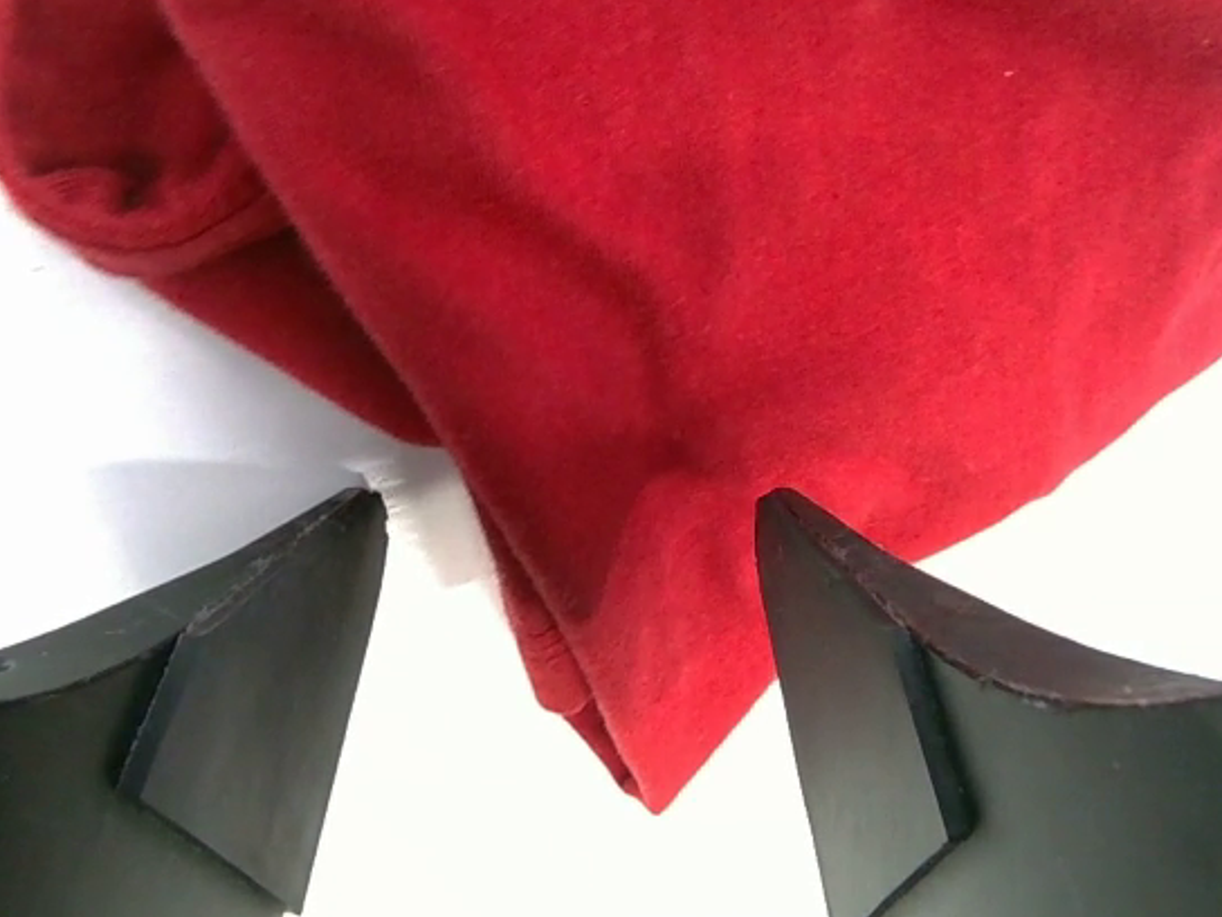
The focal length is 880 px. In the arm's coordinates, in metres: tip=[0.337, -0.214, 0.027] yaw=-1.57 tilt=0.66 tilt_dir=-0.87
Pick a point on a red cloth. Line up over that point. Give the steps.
Red cloth: at (675, 185)
Where the gripper would land: (560, 497)
Error right in the picture ≈ 0.020 m
Error up in the picture ≈ 0.051 m
Picture right, in the arm's axes = (cos(yaw), sin(yaw)) = (cos(-1.57), sin(-1.57)) = (0.001, -1.000)
Picture up, in the arm's axes = (-sin(yaw), cos(yaw)) = (1.000, 0.001)
Move = error right × picture right + error up × picture up = 0.020 × (0.001, -1.000) + 0.051 × (1.000, 0.001) = (0.051, -0.020) m
New position = tip + move = (0.337, -0.214) + (0.051, -0.020) = (0.388, -0.234) m
Length of the move = √(0.051² + (-0.020)²) = 0.055 m
Lined up already (within 0.02 m)? 0.055 ≥ 0.02, so no
